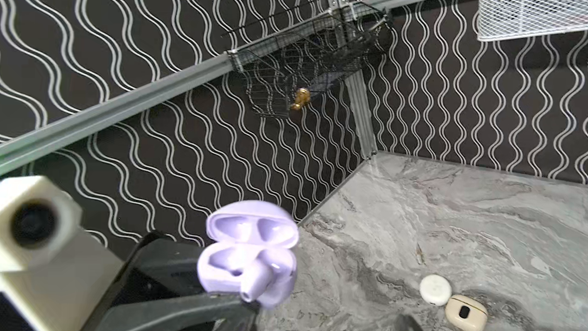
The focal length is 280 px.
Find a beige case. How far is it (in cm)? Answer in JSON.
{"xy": [462, 306], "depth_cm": 41.1}
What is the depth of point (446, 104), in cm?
71.0
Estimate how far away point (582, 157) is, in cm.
56.8
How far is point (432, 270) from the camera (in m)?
0.499
